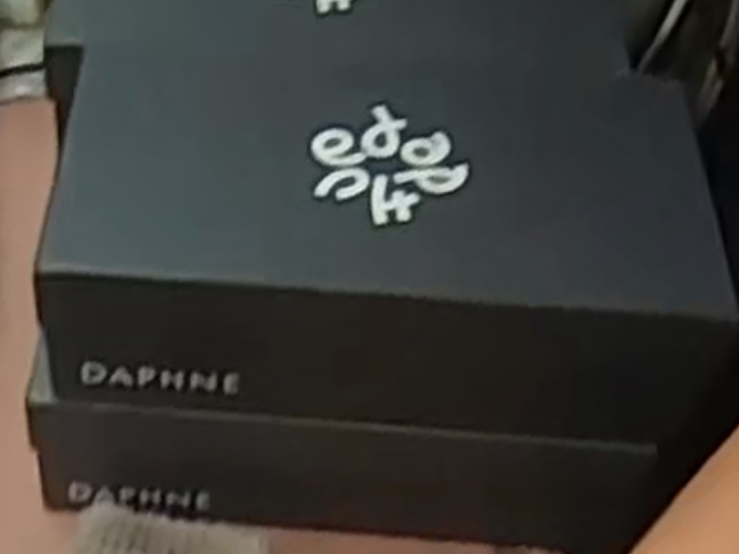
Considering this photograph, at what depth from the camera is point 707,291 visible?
1.996 feet

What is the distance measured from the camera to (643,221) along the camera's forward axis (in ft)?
2.06

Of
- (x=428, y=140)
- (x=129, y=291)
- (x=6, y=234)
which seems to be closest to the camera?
(x=129, y=291)

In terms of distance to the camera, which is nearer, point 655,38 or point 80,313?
point 80,313

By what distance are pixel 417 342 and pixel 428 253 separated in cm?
3.9

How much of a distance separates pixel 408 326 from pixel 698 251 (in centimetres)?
12.8

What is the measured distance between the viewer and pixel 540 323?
0.60 meters

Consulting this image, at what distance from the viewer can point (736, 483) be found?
0.45m

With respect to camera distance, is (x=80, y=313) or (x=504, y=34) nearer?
(x=80, y=313)

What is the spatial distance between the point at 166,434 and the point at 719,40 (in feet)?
1.47

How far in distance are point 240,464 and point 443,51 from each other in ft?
0.75

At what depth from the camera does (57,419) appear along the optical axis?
657 mm

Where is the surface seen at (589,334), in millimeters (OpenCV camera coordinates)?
(93, 24, 609)

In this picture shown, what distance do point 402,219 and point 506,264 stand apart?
0.05m

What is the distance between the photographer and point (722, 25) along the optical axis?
89.5cm

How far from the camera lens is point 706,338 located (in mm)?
608

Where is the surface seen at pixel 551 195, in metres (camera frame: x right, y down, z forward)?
(0.081, -0.037, 0.639)

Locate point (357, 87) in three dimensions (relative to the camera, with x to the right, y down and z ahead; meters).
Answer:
(-0.006, -0.092, 0.677)

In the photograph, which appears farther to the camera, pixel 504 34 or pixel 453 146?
pixel 504 34

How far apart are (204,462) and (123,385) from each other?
0.223 ft

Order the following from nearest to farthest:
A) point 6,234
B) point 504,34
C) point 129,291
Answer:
point 129,291, point 504,34, point 6,234

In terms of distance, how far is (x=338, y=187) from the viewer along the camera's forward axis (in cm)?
63.3

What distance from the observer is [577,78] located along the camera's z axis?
2.269ft
